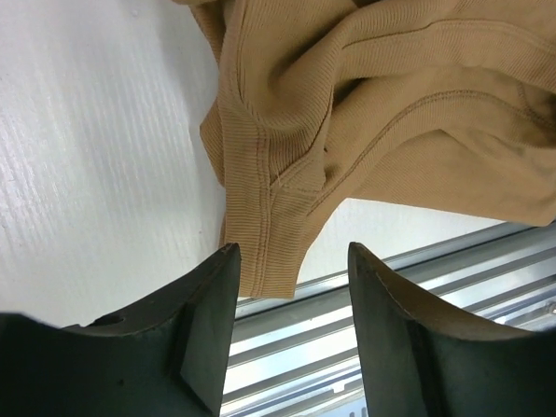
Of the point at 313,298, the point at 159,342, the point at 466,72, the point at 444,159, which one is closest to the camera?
the point at 159,342

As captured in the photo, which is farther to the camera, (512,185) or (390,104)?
(512,185)

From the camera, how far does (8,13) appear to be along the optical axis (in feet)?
0.505

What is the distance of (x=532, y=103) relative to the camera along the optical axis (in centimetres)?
21.9

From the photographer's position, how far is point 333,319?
0.264 metres

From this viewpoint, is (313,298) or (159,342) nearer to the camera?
(159,342)

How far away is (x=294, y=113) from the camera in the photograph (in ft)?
0.483

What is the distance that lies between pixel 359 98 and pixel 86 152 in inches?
5.39

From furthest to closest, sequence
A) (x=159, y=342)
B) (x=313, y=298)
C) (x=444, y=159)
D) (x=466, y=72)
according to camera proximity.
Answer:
(x=313, y=298) > (x=444, y=159) > (x=466, y=72) > (x=159, y=342)

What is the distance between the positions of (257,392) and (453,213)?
0.637 feet

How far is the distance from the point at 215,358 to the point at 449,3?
175 mm

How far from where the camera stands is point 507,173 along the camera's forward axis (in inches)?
9.88

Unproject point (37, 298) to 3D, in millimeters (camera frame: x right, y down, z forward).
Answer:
(-127, 48, 196)

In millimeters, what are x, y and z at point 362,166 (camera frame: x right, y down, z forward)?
(46, -23, 198)

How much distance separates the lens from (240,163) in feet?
0.549

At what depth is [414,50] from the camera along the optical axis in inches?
6.70

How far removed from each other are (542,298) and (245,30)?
36.3 centimetres

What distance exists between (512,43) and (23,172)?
252mm

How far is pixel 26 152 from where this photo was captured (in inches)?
6.78

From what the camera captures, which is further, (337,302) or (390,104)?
(337,302)

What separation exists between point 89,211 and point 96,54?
76mm

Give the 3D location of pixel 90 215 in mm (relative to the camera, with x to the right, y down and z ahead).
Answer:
(-96, 3, 190)

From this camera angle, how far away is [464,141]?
22.8 centimetres
